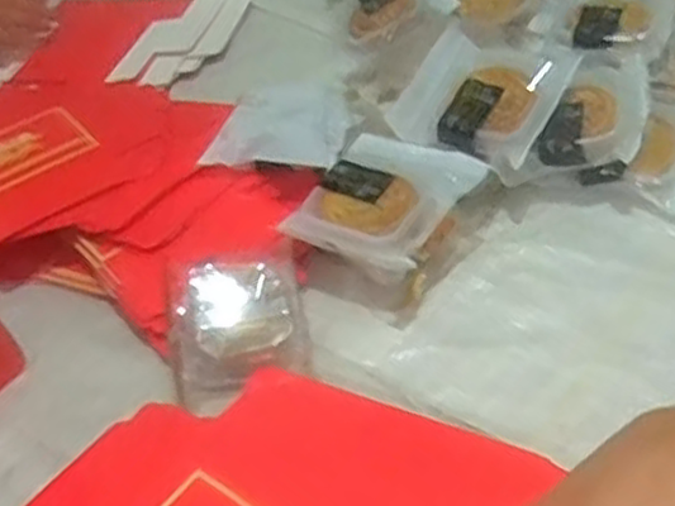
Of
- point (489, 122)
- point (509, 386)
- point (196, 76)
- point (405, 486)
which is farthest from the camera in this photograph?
point (196, 76)

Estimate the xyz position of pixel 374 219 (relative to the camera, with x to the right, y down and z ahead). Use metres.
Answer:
(0.025, -0.023, 0.599)

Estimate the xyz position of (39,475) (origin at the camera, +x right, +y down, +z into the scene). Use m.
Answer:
(-0.183, 0.136, 0.540)

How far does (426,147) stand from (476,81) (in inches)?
2.49

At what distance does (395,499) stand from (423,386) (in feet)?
0.32

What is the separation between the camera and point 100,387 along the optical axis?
591mm

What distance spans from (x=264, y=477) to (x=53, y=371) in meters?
0.19

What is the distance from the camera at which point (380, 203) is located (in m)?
0.61

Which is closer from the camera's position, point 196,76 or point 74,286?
point 74,286

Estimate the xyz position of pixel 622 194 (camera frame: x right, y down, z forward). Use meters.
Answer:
(0.210, -0.043, 0.653)

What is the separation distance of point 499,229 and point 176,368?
0.26 metres

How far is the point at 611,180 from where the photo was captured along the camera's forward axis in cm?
65.2

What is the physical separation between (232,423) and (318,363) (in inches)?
2.79

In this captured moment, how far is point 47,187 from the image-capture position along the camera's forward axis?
0.68m

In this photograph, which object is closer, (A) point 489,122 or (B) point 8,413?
(B) point 8,413

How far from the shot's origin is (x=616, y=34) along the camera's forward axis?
721 mm

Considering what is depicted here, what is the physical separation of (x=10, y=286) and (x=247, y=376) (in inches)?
8.71

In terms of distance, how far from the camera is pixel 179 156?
2.246 feet

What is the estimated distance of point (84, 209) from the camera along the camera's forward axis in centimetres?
63.7

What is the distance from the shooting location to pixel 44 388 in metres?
0.59

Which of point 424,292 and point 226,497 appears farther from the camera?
point 424,292

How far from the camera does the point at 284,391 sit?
558 mm

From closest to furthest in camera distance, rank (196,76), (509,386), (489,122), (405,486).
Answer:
(405,486) → (509,386) → (489,122) → (196,76)
